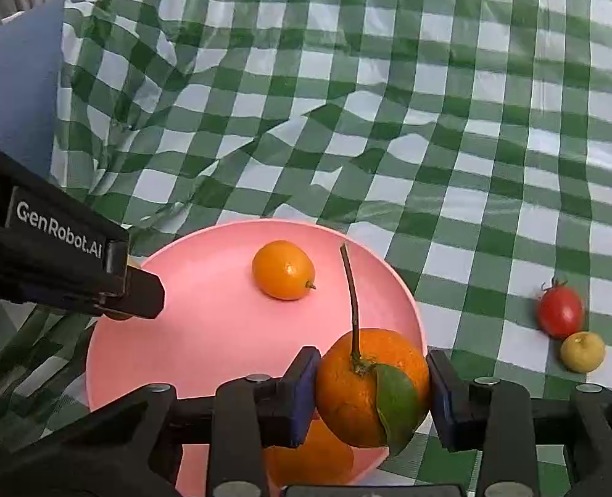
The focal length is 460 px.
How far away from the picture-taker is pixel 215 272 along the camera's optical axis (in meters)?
0.32

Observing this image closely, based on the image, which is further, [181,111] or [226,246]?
[181,111]

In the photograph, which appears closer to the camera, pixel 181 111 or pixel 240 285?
pixel 240 285

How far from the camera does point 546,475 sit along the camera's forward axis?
197mm

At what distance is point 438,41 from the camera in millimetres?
438

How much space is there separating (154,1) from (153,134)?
15.6cm

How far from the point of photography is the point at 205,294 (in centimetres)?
30.4

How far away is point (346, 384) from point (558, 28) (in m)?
0.46

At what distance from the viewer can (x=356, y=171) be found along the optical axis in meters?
0.38

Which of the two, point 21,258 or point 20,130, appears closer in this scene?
point 21,258

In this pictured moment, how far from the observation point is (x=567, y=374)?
9.45 inches

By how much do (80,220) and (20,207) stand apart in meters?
0.02

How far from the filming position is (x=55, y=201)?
0.320ft

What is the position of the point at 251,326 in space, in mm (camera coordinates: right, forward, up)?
(-35, 287, -49)

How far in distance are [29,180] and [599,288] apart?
0.33 metres

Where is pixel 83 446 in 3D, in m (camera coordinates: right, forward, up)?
(-0.042, 0.073, -0.036)

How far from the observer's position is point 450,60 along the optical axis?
1.433 ft

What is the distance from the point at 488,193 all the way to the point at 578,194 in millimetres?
83

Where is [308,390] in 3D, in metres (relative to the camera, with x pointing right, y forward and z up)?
(0.000, 0.116, -0.037)

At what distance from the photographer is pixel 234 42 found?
47.4 cm

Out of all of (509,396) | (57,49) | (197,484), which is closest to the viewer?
(509,396)

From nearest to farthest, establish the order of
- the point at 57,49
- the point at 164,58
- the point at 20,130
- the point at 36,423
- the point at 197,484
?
the point at 197,484, the point at 36,423, the point at 20,130, the point at 57,49, the point at 164,58

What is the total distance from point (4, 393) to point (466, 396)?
11.42 inches
